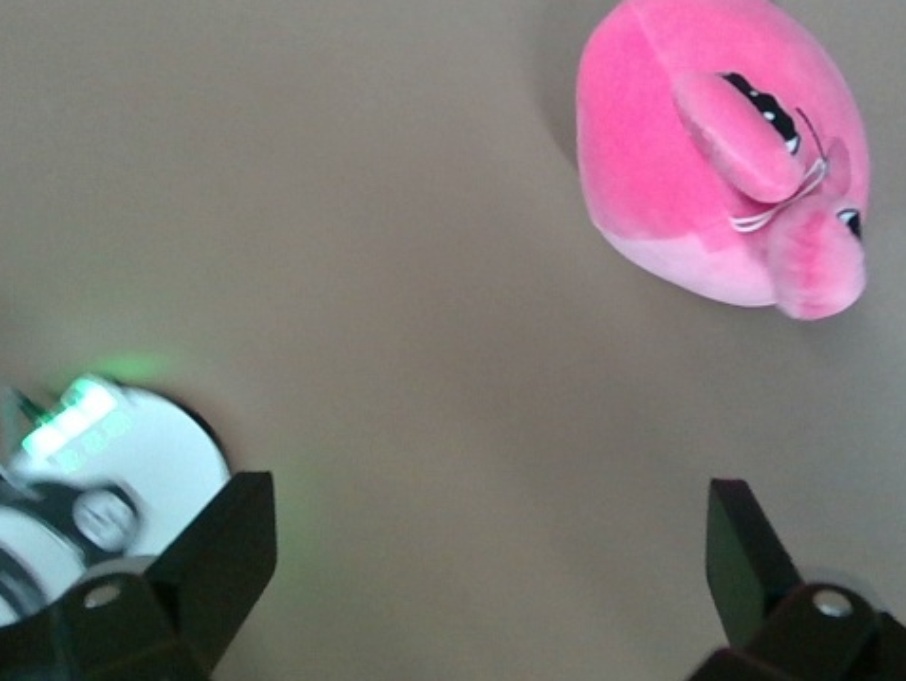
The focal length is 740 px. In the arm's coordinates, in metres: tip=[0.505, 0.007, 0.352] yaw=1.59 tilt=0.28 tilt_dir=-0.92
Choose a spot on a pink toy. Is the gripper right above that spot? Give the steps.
Pink toy: pixel (724, 156)
Going straight down, the gripper lands at: (620, 251)
Error right in the picture ≈ 0.049 m
Error up in the picture ≈ 0.063 m
Picture right, in the arm's axes = (cos(yaw), sin(yaw)) = (cos(1.59), sin(1.59)) = (-0.019, 1.000)
Picture up, in the arm's axes = (-sin(yaw), cos(yaw)) = (-1.000, -0.019)
Move = error right × picture right + error up × picture up = 0.049 × (-0.019, 1.000) + 0.063 × (-1.000, -0.019) = (-0.064, 0.048) m
Target = tip + move = (0.505, 0.007) + (-0.064, 0.048) = (0.441, 0.055) m
Length of the move = √((-0.064)² + 0.048²) = 0.080 m
Lined up (within 0.02 m)? 0.080 ≥ 0.02, so no
